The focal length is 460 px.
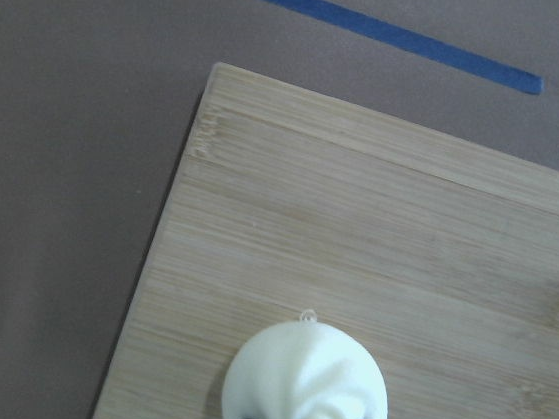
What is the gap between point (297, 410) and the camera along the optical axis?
0.442ft

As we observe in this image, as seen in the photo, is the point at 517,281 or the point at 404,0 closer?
the point at 517,281

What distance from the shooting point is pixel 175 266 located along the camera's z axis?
0.587 ft

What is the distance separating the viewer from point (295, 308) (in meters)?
0.183

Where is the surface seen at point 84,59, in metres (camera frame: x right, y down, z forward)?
(-0.084, -0.065, 0.196)

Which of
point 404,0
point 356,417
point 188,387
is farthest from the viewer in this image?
point 404,0

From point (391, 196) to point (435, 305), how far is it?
0.155 feet

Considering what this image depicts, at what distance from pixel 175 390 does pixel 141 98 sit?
0.392 ft

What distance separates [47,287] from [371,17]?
184mm

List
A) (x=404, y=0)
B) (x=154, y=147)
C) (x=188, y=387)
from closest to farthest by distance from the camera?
(x=188, y=387), (x=154, y=147), (x=404, y=0)

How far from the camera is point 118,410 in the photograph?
0.171m

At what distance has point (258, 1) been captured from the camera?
20.9 centimetres

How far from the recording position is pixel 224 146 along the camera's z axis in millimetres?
186

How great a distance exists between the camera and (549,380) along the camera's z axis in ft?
0.627

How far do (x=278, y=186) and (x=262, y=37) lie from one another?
7.1 centimetres

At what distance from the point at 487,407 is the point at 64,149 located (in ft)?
0.660

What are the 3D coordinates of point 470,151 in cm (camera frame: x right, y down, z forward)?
(8.2, -2.5, 20.0)

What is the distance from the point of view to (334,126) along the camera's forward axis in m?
0.193

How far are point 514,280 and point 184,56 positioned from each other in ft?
0.556

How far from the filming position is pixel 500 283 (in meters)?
0.193

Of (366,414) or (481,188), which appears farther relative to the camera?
(481,188)

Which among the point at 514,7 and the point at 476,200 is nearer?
the point at 476,200

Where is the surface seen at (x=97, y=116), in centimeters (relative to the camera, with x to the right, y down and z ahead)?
(-7.7, -3.9, 19.4)
